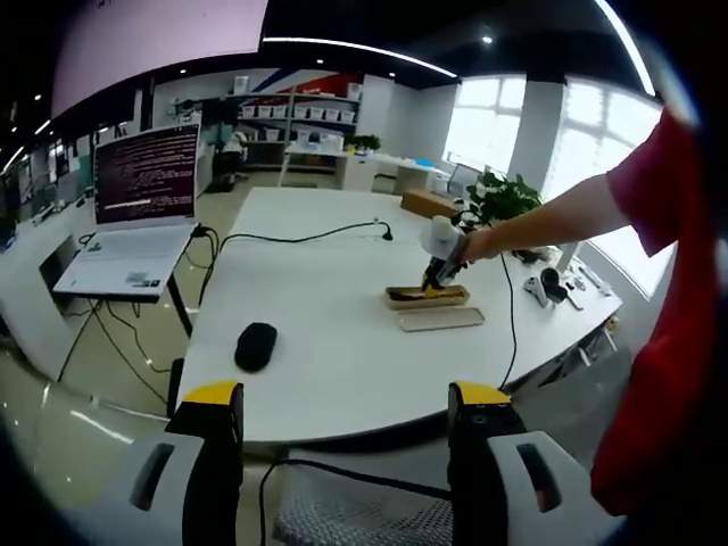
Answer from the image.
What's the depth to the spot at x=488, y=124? about 2954 mm
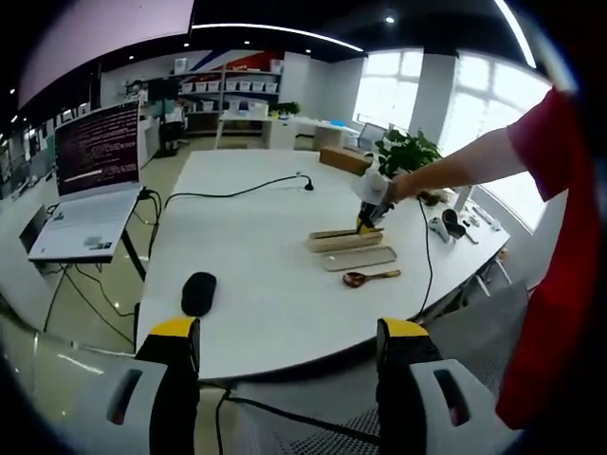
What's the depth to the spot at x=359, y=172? about 1071 mm
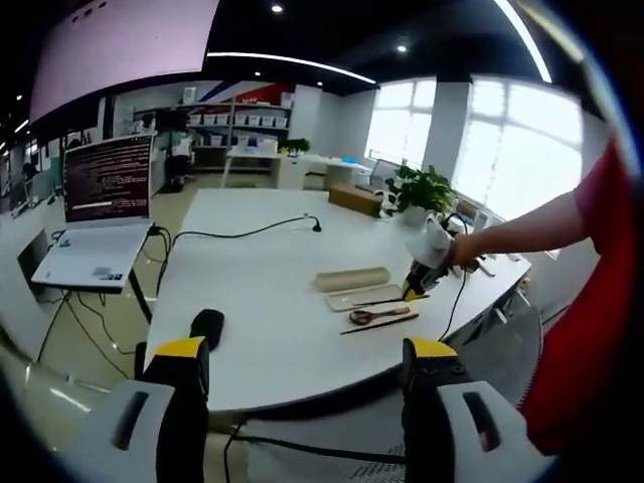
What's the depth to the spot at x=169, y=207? about 2856 mm
